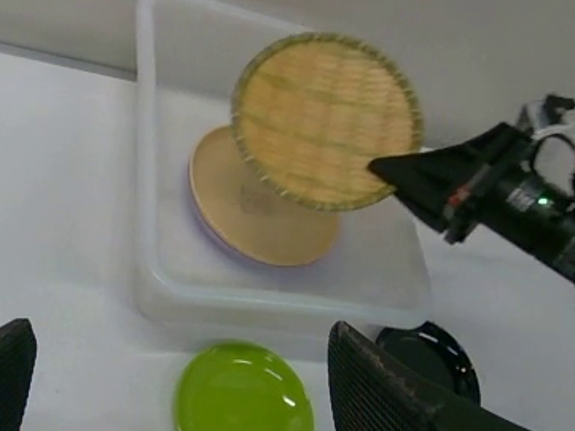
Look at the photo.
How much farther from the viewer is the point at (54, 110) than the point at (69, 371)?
14.5 cm.
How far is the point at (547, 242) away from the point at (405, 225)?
19.5 cm.
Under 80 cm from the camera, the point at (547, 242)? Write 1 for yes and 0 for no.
1
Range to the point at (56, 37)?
74.2 cm.
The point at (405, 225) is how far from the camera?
70.3 cm.
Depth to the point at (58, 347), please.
56.4 cm.
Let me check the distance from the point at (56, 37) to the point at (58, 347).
39.0 cm.
